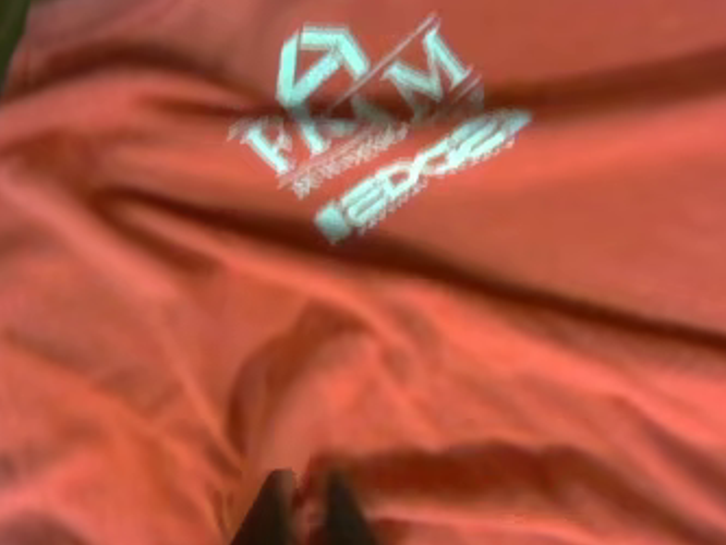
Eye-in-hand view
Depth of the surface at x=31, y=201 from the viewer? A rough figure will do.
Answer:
approx. 12 inches
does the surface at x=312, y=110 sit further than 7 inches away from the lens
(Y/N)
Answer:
Y
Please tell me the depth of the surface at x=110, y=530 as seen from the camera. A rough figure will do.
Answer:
approx. 13 inches
